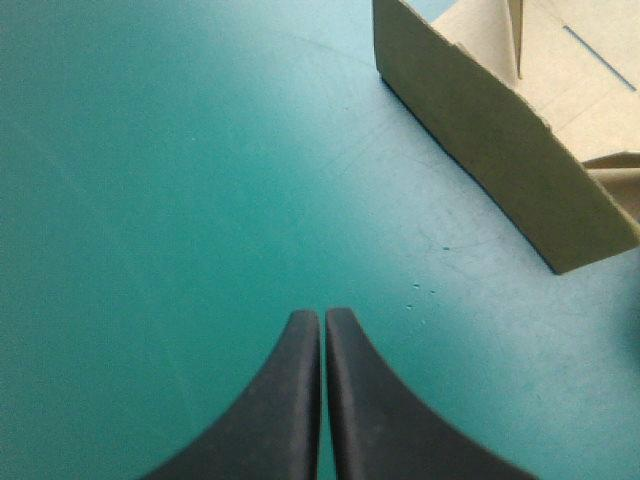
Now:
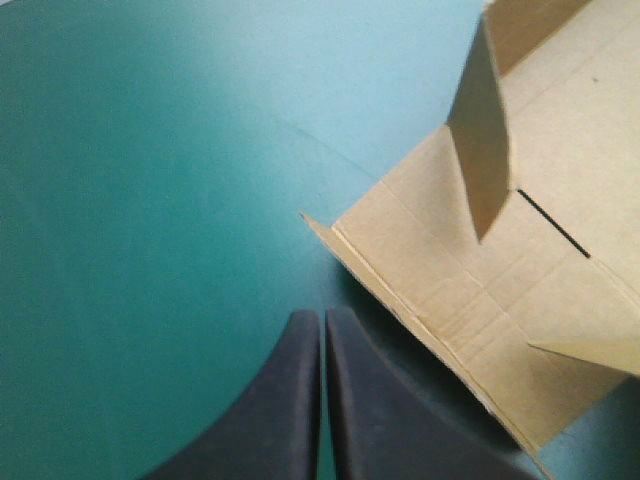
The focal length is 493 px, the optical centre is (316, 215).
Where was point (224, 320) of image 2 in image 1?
[269, 252]
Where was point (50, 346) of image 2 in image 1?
[108, 300]
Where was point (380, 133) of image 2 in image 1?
hidden
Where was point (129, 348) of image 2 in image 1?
[182, 291]
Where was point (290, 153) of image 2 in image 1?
[310, 71]
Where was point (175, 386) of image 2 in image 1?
[232, 321]
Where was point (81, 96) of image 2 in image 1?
[91, 51]
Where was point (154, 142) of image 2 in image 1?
[170, 85]
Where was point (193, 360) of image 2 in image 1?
[245, 294]
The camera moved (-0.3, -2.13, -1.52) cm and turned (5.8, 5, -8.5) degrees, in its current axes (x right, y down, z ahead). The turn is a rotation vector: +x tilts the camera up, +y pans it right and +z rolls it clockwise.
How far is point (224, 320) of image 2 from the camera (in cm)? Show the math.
In image 1: (269, 252)
Lens distortion: small
Without the rotation = (269, 252) rotated by (-5.8, -5, 8.5) degrees = (216, 293)
Parallax in y = 293 − 320 = -27 px
Pixels from centre = 293 − 215 = 78 px
Depth = (focal length × move down − pixels from centre × move ahead) / parallax = (493 × (-2.13) − 78 × (-1.52)) / (-27) = (-1050.09 − (-118.56)) / (-27) = -931.53 / (-27) = 34.5 cm
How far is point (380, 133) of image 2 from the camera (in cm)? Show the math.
In image 1: hidden, so can't triangulate
Depth ≈ 37.6 cm
